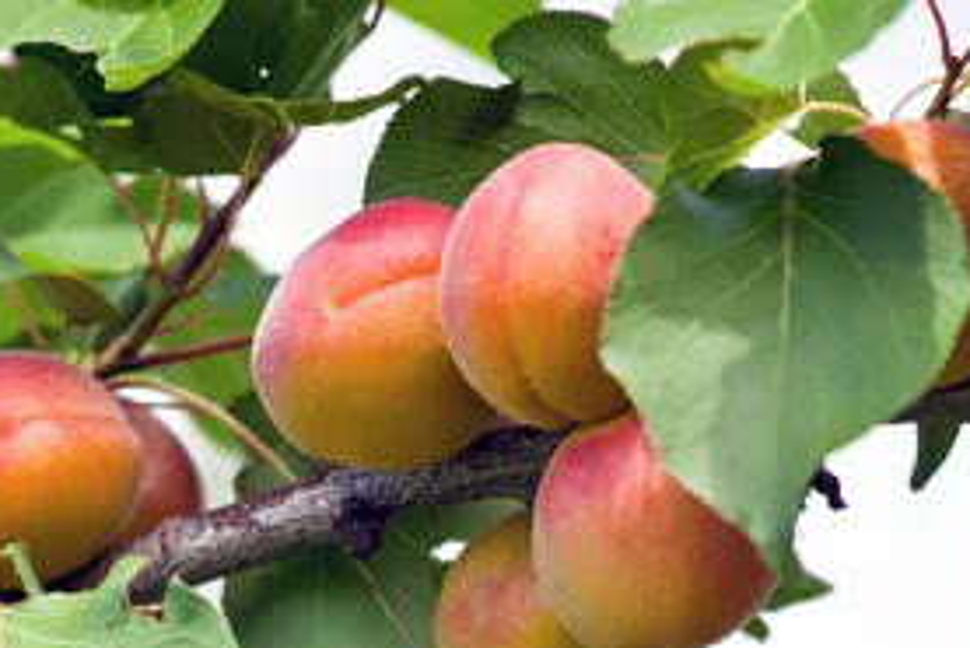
### Longest side of the red-blushed apricot at (541, 281) — how long in cm?
4.9 centimeters.

### Tell me how far into the scene the red-blushed apricot at (541, 281) sits, measured from the camera. Report lengths in cm.
68.0 centimeters.

